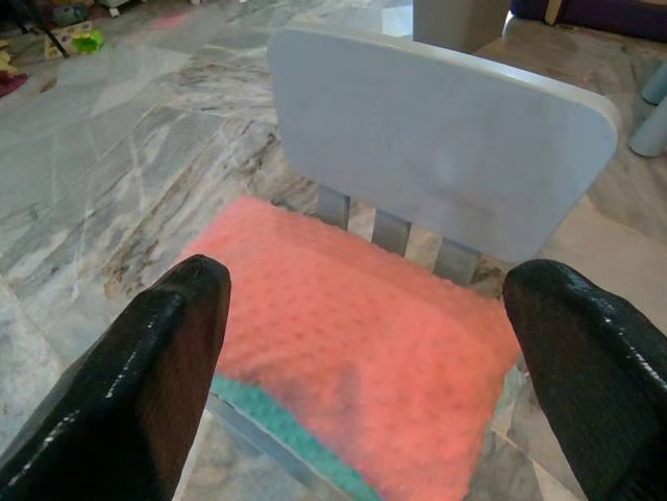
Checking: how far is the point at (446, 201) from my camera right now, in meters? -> It's about 0.467 meters away.
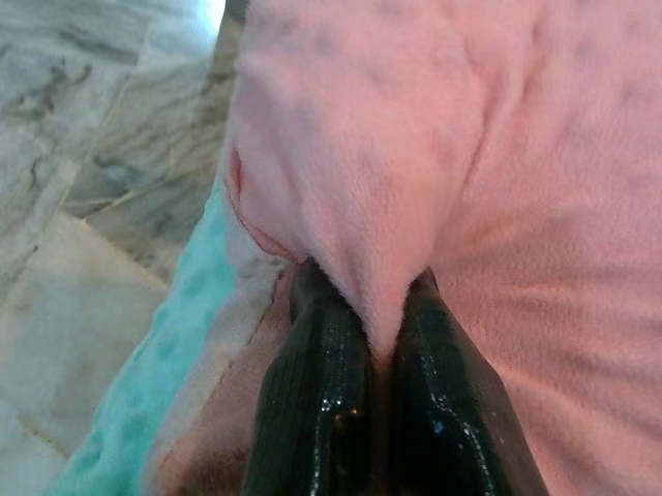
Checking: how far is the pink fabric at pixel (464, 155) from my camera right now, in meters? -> It's about 0.098 meters away.
